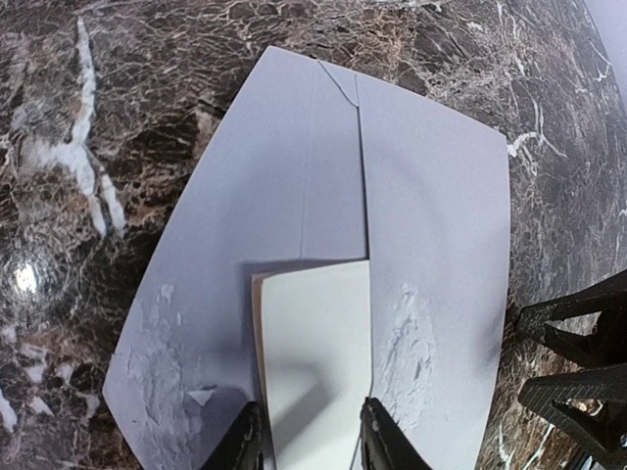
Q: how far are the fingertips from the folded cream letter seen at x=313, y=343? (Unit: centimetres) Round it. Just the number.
2
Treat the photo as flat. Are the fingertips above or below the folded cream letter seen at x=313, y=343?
below
